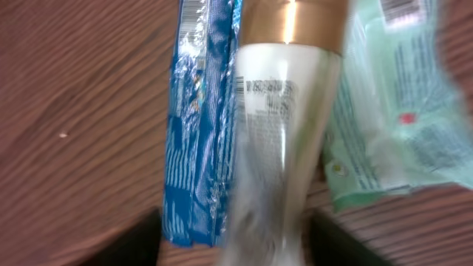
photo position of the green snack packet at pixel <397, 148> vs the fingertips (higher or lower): higher
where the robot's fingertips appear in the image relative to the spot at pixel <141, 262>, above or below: above
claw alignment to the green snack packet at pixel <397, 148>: right 8.2 centimetres, up 1.4 centimetres
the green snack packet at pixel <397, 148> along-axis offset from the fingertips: 3.4 centimetres
